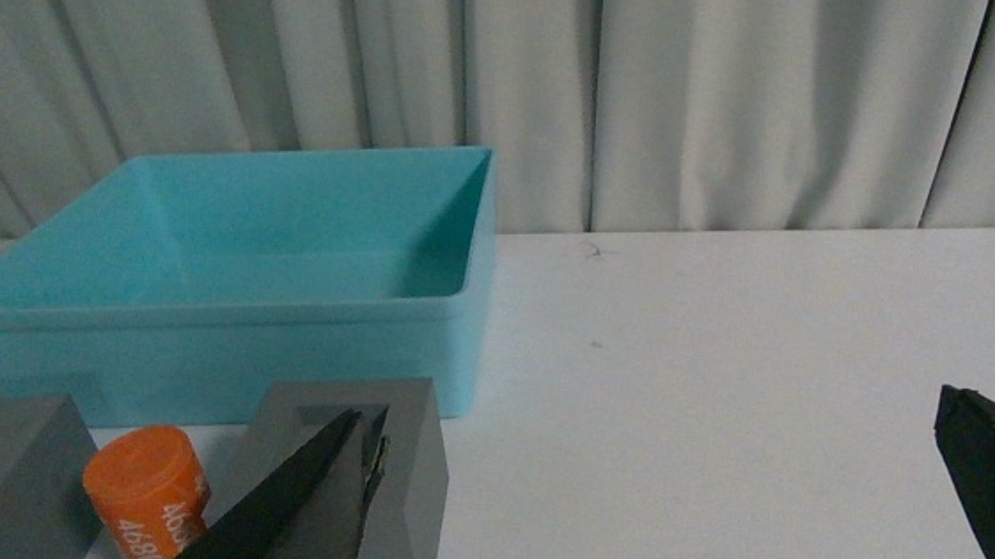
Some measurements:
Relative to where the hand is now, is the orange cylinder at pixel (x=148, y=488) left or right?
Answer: left
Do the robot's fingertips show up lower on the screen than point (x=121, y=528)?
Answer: no
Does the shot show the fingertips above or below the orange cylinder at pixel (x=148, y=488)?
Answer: above
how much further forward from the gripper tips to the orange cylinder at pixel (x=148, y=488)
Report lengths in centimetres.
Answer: 15.3 cm
